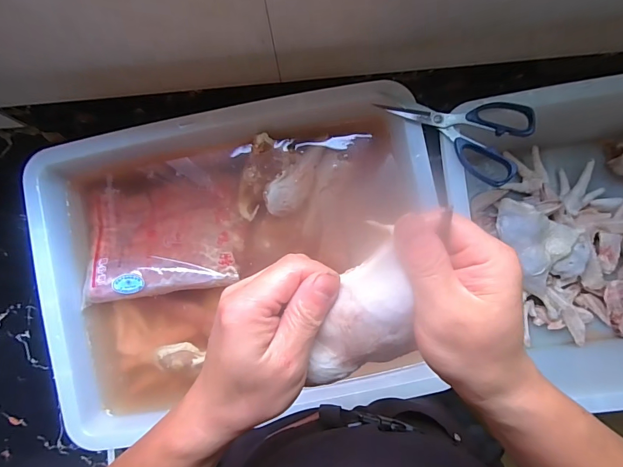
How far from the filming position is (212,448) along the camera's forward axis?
229mm

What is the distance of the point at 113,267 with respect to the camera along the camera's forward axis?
0.51m

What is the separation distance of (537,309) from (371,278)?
476 millimetres

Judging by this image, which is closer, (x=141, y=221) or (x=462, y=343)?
(x=462, y=343)

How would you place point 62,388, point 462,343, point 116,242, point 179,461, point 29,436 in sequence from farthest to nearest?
point 29,436 > point 116,242 > point 62,388 > point 179,461 > point 462,343

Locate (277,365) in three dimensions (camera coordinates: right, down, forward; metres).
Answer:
(-0.019, 0.074, 0.213)

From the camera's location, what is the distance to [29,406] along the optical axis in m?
0.58

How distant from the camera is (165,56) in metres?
0.46

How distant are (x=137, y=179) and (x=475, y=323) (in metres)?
0.47

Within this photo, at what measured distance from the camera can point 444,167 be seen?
0.48 meters

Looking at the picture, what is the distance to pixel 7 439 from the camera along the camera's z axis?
22.71 inches

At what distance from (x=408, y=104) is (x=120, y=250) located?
415 mm

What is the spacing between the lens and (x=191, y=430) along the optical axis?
0.752 ft

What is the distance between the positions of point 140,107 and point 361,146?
32.9cm

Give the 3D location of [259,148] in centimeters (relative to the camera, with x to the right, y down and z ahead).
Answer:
(-6.9, -11.0, 51.9)

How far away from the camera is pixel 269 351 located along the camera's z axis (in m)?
0.21

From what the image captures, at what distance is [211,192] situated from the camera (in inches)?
21.09

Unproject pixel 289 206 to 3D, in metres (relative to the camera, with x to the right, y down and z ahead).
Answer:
(-0.031, -0.035, 0.535)

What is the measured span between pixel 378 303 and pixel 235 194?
36.0cm

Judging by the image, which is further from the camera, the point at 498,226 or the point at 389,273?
the point at 498,226

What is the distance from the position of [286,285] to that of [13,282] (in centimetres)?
61.8

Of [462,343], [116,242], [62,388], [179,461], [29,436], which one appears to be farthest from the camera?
[29,436]

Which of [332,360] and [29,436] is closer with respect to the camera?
[332,360]
